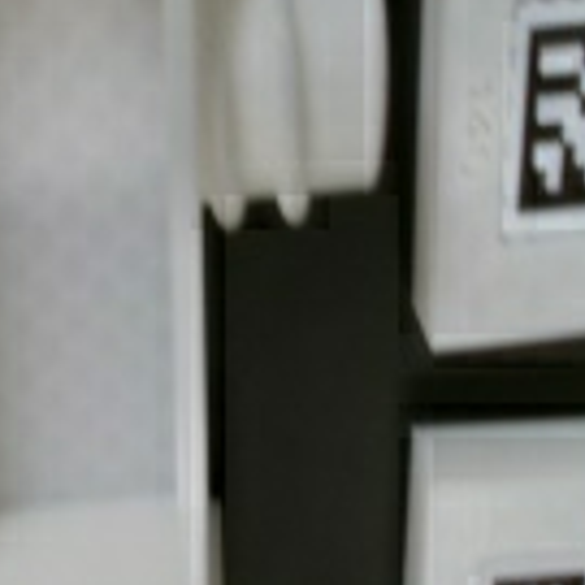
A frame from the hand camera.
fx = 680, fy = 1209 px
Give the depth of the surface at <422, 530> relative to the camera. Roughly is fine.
Approx. 6 inches.
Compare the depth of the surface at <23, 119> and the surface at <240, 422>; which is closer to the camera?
The surface at <23, 119>.
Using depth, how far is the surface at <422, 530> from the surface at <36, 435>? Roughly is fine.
Approx. 3 inches.
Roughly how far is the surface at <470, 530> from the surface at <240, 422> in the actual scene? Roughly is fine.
Approx. 2 inches.
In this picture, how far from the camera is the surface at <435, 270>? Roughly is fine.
Approx. 5 inches.
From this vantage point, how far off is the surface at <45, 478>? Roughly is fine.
Approx. 5 inches.
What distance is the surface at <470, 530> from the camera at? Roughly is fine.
Approx. 6 inches.
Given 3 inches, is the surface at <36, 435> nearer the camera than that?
No.
